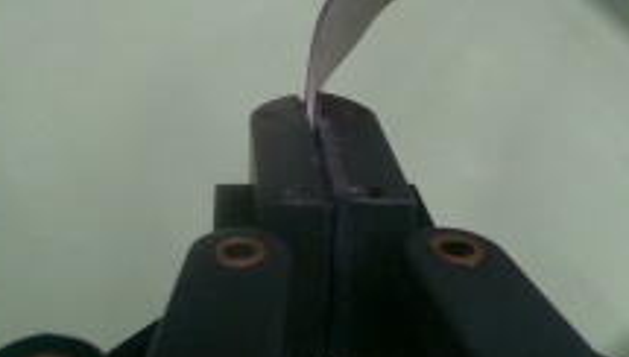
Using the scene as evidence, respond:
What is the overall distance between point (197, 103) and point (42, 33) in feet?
0.213

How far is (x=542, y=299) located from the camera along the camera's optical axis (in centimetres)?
6.9

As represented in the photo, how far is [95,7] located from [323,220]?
0.572 ft

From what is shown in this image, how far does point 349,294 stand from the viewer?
0.275 feet

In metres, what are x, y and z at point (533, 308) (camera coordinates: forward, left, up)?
(0.068, -0.022, -0.013)

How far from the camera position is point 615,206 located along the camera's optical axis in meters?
0.199

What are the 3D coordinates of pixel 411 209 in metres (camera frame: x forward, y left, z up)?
(0.084, -0.012, -0.004)

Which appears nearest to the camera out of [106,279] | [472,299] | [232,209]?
[472,299]

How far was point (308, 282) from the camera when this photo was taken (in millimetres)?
83

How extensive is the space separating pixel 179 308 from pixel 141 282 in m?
0.127

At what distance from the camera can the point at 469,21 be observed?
0.733ft

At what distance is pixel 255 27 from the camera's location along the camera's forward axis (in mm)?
220

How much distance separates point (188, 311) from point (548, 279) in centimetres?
14.9

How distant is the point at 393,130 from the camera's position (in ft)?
0.678

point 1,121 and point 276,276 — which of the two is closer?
point 276,276

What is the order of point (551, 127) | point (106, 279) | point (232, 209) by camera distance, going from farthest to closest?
point (551, 127)
point (106, 279)
point (232, 209)

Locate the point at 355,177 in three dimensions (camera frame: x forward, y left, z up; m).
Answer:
(0.089, -0.005, 0.000)

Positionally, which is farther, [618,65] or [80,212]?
[618,65]

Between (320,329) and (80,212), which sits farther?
(80,212)

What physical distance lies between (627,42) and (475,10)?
50 mm

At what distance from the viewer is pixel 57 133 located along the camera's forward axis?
20.2 cm

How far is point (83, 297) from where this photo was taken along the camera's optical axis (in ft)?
0.600

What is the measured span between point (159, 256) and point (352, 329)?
0.116m
